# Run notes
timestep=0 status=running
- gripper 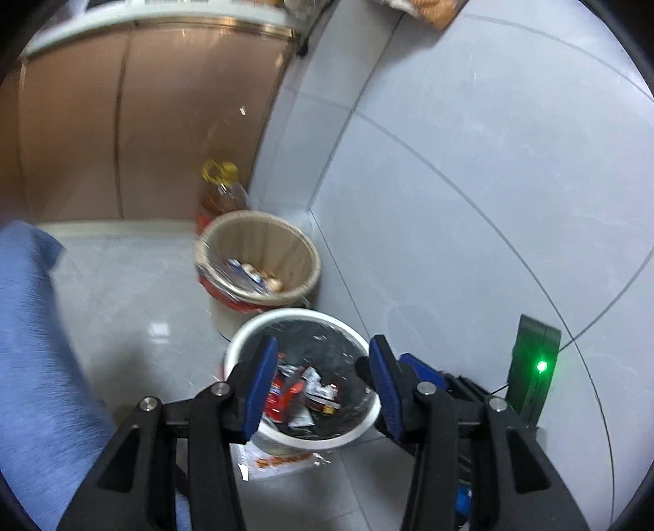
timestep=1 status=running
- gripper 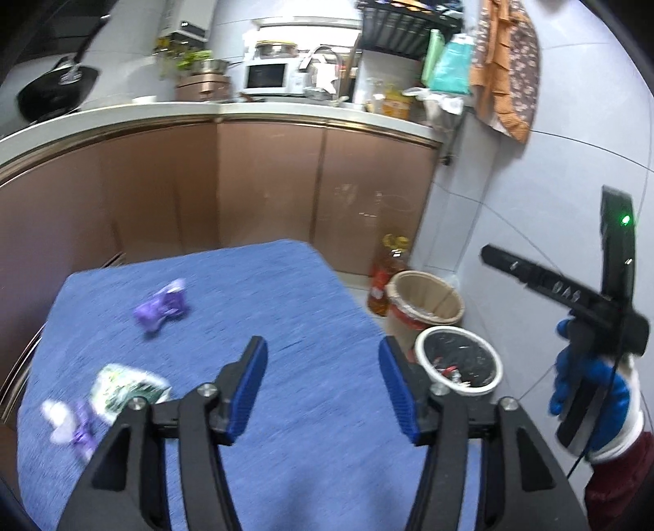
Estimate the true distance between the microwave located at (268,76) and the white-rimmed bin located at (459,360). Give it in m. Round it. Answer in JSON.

{"answer_m": 1.65}

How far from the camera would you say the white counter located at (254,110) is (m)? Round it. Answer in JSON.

{"answer_m": 0.79}

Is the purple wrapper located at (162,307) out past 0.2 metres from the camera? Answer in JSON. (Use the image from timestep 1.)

{"answer": true}

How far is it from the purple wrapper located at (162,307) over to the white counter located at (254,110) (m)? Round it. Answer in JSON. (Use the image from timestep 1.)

{"answer_m": 0.84}

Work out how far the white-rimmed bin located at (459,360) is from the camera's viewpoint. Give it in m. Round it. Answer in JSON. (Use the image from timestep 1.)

{"answer_m": 0.62}

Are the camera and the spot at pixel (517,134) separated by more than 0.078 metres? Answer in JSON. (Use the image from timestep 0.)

{"answer": true}

